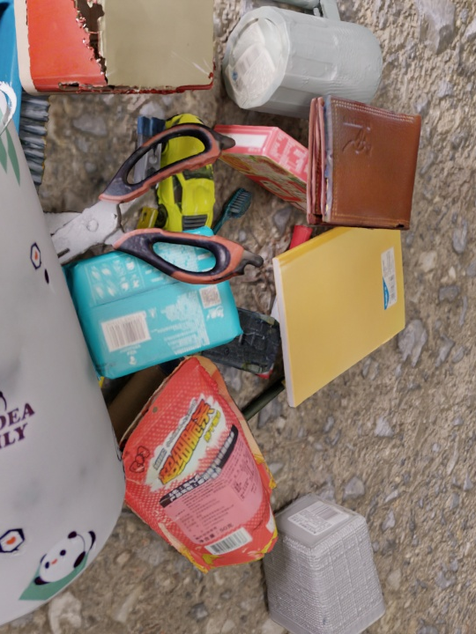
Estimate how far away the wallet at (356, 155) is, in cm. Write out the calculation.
Edges: (362, 103), (362, 227)
Real span ≈ 10.1 cm
Span in the image = 227 - 103 = 124 px
Focal length ≈ 810 px
Distance = focal length · real span / span in the image = 810 · 10.1 / 124 = 66.0 cm
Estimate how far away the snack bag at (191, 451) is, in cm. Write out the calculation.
Edges: (199, 355), (200, 571)
Real span ≈ 18.0 cm
Span in the image = √((200 - 199)² + (571 - 355)²) = 216 px
Distance = focal length · real span / span in the image = 810 · 18.0 / 216 = 67.5 cm
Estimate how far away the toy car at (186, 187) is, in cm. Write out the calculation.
Edges: (179, 114), (185, 231)
Real span ≈ 9.5 cm
Span in the image = √((185 - 179)² + (231 - 114)²) = 117 px
Distance = focal length · real span / span in the image = 810 · 9.5 / 117 = 65.8 cm
